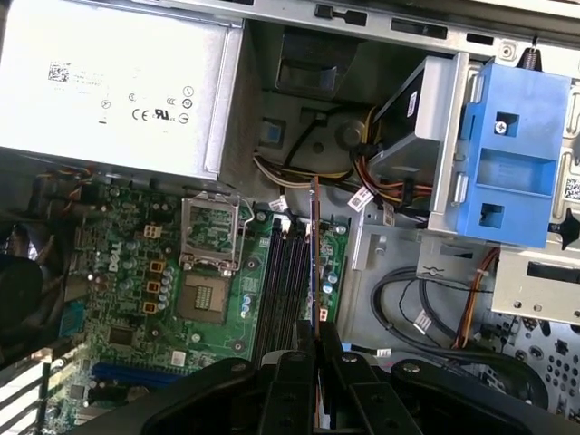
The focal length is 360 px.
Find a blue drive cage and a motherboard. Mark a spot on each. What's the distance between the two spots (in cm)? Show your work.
Blue drive cage: at (512, 130), depth ≈ 16.8 cm
Motherboard: at (176, 276), depth ≈ 31.8 cm
Offset in the image plane ≈ 22.7 cm
Depth offset = 31.8 − 16.8 = 15.0 cm
Straight-line distance = √(offset in the image plane² + depth offset²) = √(22.7² + 15.0²) = 27.2 cm
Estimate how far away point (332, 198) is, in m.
0.330
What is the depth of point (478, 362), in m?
0.289
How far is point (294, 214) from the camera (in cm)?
32.3
